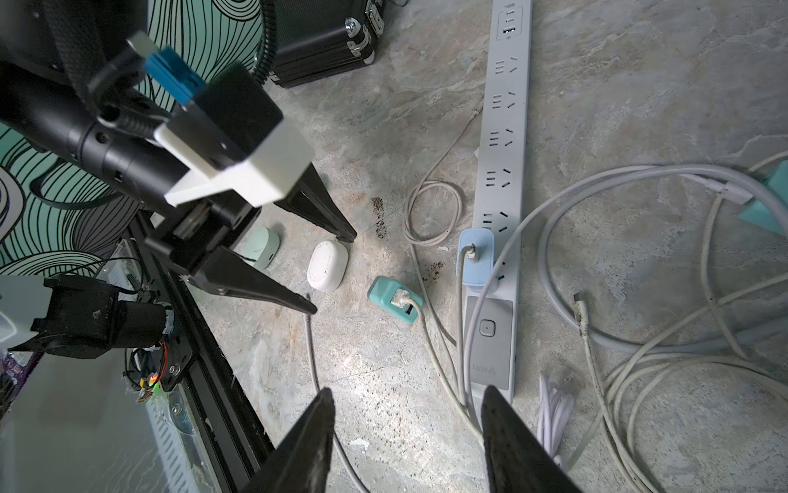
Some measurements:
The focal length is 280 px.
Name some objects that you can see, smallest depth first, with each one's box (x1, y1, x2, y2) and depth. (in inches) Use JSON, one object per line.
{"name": "white cable", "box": [566, 322, 788, 493], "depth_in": 7.9}
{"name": "light blue charger", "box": [457, 228, 497, 291], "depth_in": 8.4}
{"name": "white cable", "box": [536, 374, 575, 466], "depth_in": 8.8}
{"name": "white power strip", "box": [464, 0, 532, 402], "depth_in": 10.4}
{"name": "teal charger", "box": [367, 276, 424, 324], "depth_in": 11.1}
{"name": "white cable", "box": [403, 98, 483, 346], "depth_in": 13.4}
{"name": "black case", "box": [271, 0, 385, 88], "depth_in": 16.6}

